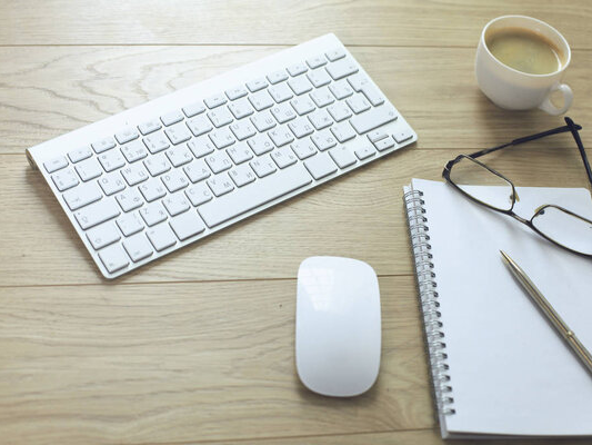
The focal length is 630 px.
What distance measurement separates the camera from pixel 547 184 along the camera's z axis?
0.77m

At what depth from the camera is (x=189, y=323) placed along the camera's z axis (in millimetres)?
623

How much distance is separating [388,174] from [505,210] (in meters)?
0.14

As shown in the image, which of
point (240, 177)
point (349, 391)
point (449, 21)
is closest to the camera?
point (349, 391)

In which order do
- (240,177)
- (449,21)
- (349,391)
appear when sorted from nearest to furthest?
(349,391) < (240,177) < (449,21)

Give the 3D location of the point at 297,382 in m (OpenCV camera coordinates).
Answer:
(0.00, 0.15, 0.60)

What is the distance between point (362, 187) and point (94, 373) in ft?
1.16

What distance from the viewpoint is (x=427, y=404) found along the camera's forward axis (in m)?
0.60

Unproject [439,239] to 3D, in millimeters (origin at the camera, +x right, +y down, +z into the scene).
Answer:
(156, 19, 689)

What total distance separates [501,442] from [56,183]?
516mm

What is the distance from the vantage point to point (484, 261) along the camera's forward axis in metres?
0.68

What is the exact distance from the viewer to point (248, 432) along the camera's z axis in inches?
22.5

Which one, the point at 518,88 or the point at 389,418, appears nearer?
the point at 389,418

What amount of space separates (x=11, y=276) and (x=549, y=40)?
27.5 inches

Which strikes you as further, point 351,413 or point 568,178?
point 568,178

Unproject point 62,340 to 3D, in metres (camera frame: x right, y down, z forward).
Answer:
(-0.22, 0.11, 0.60)

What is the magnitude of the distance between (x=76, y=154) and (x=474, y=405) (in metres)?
0.49

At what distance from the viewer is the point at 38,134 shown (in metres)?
0.72

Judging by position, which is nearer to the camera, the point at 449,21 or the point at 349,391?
the point at 349,391

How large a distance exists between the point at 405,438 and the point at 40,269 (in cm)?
39

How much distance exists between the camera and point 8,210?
0.67 meters

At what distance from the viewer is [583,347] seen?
0.63 metres

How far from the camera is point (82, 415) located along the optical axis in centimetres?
56
